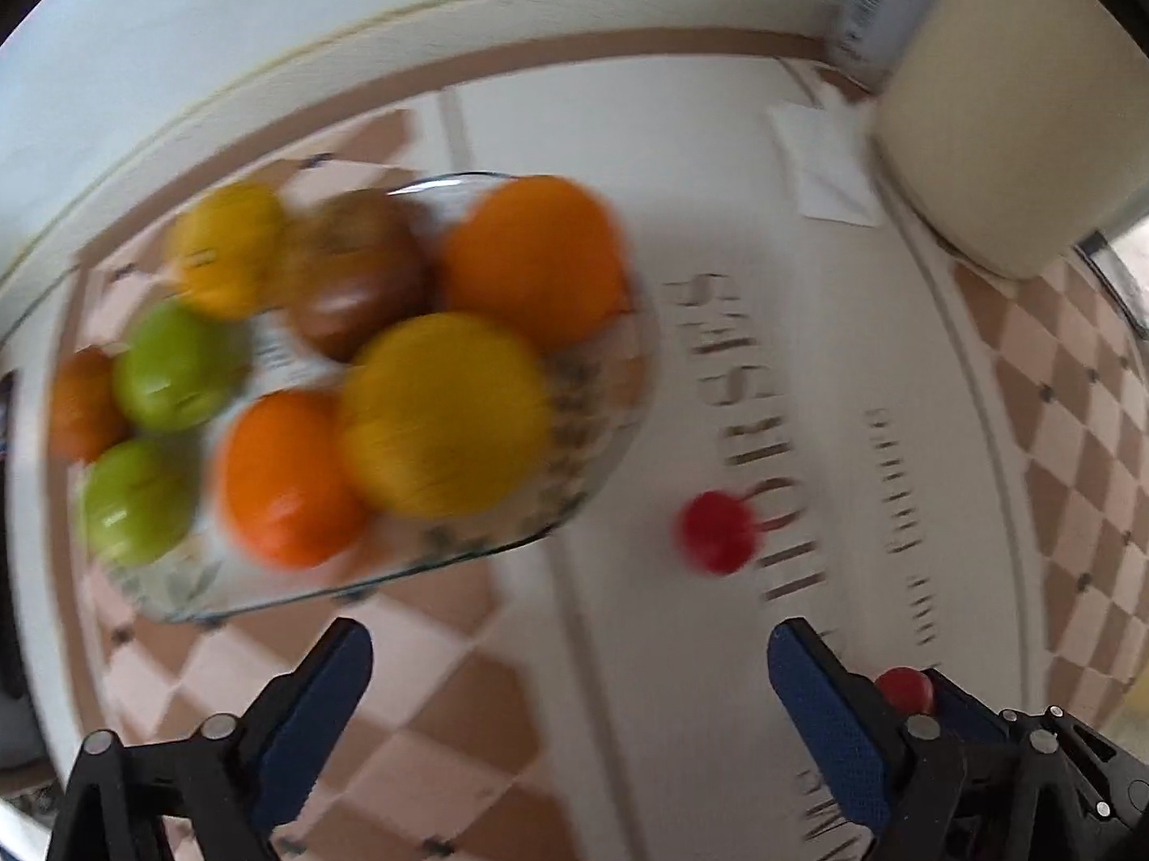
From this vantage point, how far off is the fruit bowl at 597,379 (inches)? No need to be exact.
around 7 in

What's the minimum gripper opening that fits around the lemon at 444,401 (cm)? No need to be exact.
around 6 cm

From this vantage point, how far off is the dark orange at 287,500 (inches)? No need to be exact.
around 5 in

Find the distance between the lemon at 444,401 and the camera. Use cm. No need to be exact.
around 12 cm

